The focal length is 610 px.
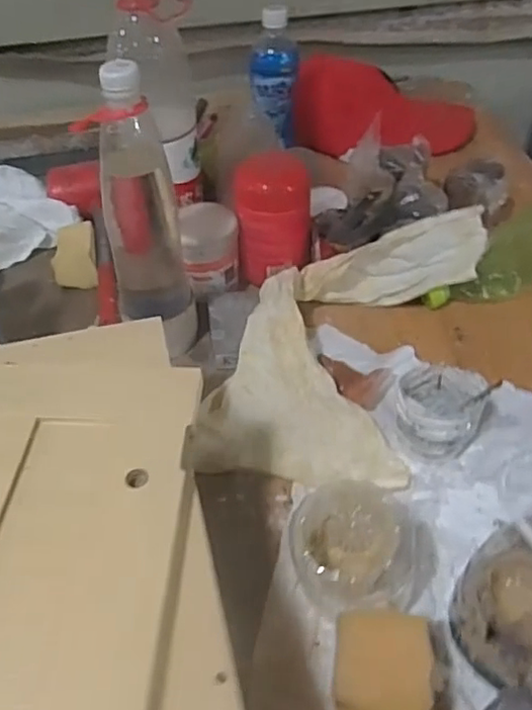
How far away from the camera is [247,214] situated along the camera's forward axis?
2.198 feet

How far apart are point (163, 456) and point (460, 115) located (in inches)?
31.23

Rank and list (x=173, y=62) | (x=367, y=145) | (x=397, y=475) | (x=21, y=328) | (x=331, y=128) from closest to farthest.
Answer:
1. (x=397, y=475)
2. (x=173, y=62)
3. (x=21, y=328)
4. (x=367, y=145)
5. (x=331, y=128)

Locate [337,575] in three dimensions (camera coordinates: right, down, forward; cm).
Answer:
(4.8, 15.0, 41.4)

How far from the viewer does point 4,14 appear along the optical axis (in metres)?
1.102

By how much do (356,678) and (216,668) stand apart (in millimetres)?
92

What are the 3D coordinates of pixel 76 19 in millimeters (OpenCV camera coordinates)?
(-356, -625, 1158)

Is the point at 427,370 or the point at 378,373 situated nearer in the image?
the point at 427,370

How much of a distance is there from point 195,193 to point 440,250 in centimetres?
28.4

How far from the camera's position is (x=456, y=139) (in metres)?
0.949

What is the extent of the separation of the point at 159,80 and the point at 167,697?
0.560 metres

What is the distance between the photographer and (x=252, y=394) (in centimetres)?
60.0

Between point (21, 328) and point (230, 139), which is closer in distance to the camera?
point (21, 328)

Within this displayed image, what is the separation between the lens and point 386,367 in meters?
0.634

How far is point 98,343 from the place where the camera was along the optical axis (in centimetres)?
48.8

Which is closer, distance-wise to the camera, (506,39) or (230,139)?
(230,139)

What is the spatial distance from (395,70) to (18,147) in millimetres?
689

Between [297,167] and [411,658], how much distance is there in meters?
0.494

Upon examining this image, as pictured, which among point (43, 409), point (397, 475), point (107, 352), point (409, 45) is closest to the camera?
point (43, 409)

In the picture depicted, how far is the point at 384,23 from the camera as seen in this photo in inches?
43.10

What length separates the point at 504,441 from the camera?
1.878ft

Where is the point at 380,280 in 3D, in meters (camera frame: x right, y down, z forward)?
(0.127, -0.082, 0.701)

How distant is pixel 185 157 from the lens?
68.0 centimetres
